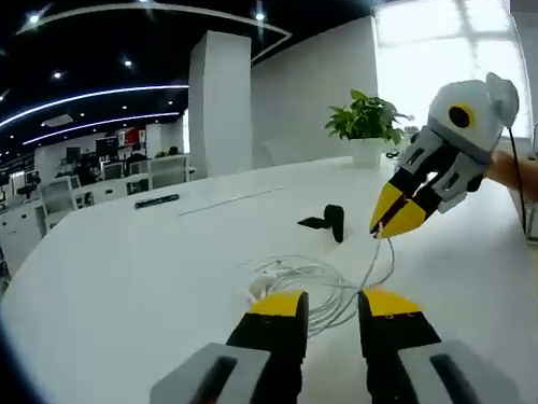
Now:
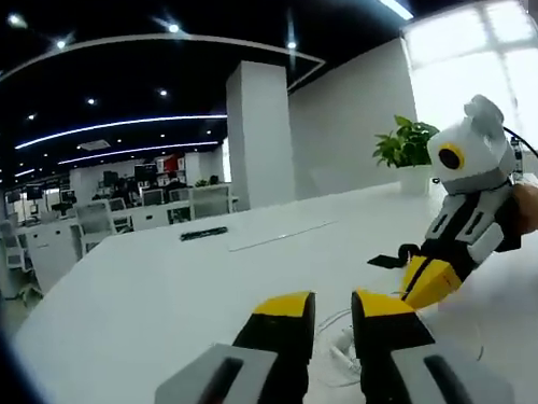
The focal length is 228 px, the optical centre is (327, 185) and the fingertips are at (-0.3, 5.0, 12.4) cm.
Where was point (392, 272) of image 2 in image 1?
[318, 231]
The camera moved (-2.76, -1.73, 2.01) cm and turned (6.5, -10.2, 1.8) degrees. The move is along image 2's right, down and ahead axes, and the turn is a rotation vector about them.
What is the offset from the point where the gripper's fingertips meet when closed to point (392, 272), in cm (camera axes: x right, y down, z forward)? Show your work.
In image 1: (318, 231)
Lens distortion: too large to triangulate
Depth: about 27.1 cm
Right of the camera: about 8.3 cm
Down from the camera: about 11.1 cm
Offset = (right, down, depth) - fingertips = (8.3, 11.1, 27.1) - (-0.3, 5.0, 12.4) = (8.6, 6.1, 14.7) cm
Would the fingertips close on that exact spot? no
